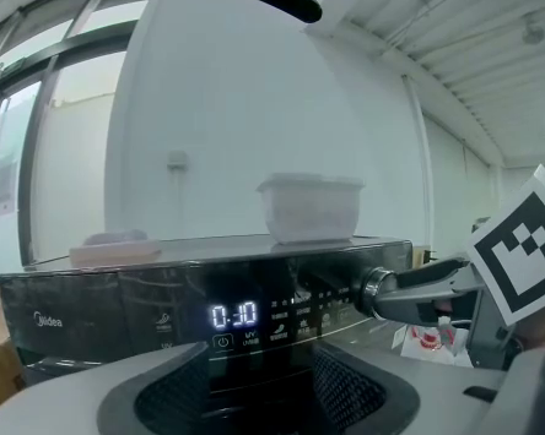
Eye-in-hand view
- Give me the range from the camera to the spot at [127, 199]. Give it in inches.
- The spot at [127, 199] sits about 30.3 in away.
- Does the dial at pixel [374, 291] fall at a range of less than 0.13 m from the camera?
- no
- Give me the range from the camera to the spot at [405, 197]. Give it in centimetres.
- Depth: 131.1 cm.
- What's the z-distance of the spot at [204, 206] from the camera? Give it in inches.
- Estimated at 34.8 in.
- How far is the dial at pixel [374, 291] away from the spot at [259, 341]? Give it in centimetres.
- About 14.3 cm apart.
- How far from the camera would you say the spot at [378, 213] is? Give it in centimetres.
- Close to 120.4 cm.
